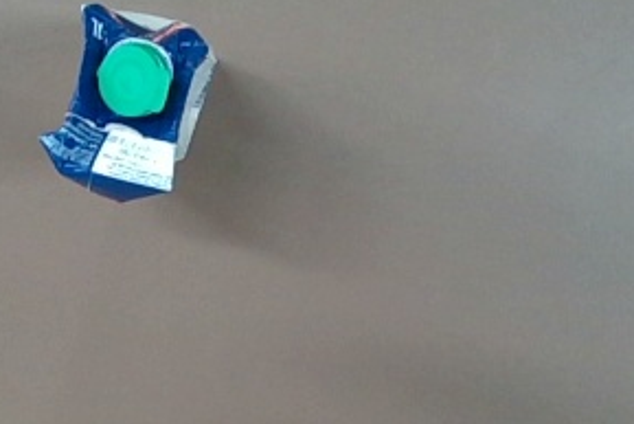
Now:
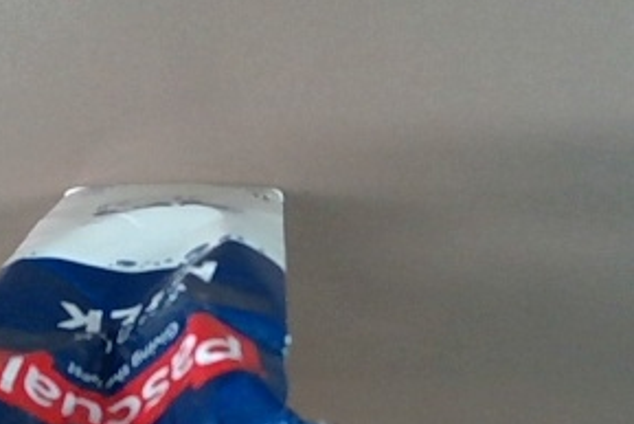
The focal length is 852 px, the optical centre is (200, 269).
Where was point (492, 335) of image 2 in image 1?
[301, 169]
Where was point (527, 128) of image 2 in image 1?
[345, 64]
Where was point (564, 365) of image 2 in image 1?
[334, 197]
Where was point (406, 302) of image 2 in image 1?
[263, 138]
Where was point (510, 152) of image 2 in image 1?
[333, 74]
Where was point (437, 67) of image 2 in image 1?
[309, 20]
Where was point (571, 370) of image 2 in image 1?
[337, 201]
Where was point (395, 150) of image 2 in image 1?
[278, 55]
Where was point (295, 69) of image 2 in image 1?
out of view
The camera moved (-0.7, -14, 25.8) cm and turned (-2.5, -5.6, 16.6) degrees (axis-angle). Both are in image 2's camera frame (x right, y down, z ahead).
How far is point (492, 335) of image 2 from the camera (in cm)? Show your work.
Match in image 1: (301, 169)
Lens distortion: small
Corrected for the turn = (301, 169) rotated by (2.5, 5.6, -16.6) degrees = (347, 92)
Parallax in y = 92 − 335 = -243 px
Pixels from centre = 92 − 269 = -177 px
Depth = (focal length × move down − pixels from centre × move ahead) / parallax = (852 × (-14) − (-177) × 25.8) / (-243) = (-11928 − (-4566.6)) / (-243) = -7361.4 / (-243) = 30.3 cm
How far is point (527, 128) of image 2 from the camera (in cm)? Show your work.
Match in image 1: (345, 64)
Lens distortion: small
Corrected for the turn = (345, 64) rotated by (2.5, 5.6, -16.6) degrees = (361, -26)
Parallax in x = 361 − 527 = -166 px
Pixels from centre = 361 − 200 = 161 px
Depth = (focal length × move right − pixels from centre × move ahead) / parallax = (852 × (-0.7) − 161 × 25.8) / (-166) = (-596.4 − 4153.8) / (-166) = -4750.2 / (-166) = 28.6 cm
